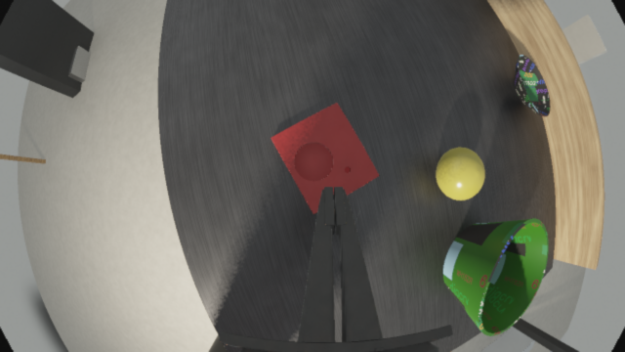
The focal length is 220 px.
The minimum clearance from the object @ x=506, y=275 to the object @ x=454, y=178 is 1.7 inches.
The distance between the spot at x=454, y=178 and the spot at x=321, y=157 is 5.3 inches.
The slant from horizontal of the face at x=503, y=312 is 80°.
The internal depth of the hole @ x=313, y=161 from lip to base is 0.2 inches.
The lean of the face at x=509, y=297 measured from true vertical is 10°.
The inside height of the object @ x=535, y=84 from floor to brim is 1.4 inches.
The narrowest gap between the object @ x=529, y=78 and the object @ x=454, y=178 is 7.1 inches.
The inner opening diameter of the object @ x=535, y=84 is 4.3 inches.
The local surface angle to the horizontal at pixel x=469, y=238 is 80°.
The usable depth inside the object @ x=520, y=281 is 3.3 inches.
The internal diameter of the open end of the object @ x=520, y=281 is 5.0 inches.
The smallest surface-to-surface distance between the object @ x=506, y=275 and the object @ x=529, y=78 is 7.6 inches.
